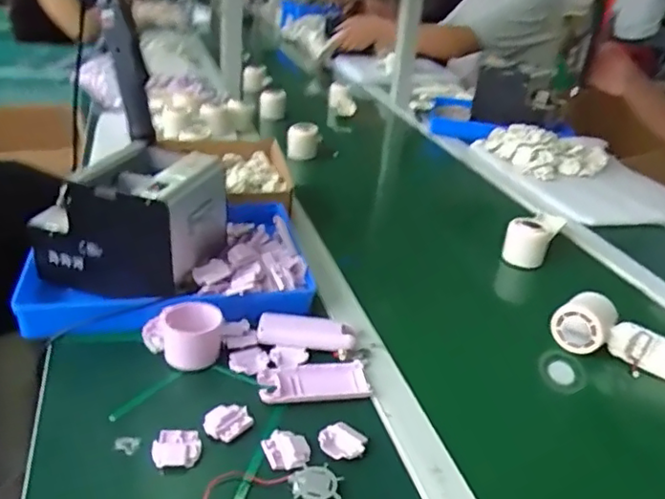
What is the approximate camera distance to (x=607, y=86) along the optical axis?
1258 millimetres

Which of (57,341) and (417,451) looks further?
(57,341)

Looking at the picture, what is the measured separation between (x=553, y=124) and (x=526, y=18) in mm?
705

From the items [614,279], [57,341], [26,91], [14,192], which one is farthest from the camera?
[26,91]

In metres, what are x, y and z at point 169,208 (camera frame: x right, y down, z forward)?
(-0.159, -0.040, 0.588)

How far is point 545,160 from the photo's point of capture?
116.5cm

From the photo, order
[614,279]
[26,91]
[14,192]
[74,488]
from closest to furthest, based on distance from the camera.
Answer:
[74,488], [14,192], [614,279], [26,91]

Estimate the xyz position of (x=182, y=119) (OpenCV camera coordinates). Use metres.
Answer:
(-0.284, -0.244, 1.136)

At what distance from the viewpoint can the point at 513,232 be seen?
2.791ft

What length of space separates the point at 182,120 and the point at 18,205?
0.496m

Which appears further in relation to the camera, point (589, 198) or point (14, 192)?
point (589, 198)

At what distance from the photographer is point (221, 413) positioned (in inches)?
20.91

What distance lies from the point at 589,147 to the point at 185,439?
101.9 centimetres

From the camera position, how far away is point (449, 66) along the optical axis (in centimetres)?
209.7

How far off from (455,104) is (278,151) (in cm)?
68.3

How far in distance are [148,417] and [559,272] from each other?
1.923 feet

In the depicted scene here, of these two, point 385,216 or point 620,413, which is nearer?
point 620,413

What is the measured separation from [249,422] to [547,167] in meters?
0.837

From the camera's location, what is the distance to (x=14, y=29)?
6.600ft

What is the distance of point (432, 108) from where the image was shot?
1506 mm

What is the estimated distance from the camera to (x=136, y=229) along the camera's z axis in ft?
2.044

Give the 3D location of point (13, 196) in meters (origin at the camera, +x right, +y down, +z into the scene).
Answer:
(-0.376, -0.063, 0.708)

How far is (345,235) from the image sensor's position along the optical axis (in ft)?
4.935
